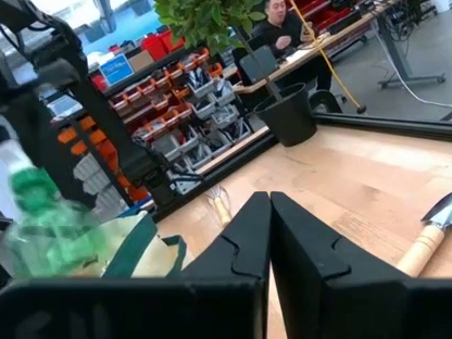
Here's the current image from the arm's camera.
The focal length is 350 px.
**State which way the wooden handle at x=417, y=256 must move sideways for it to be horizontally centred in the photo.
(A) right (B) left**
(B)

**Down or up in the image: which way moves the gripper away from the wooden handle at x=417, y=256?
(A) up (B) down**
(A)

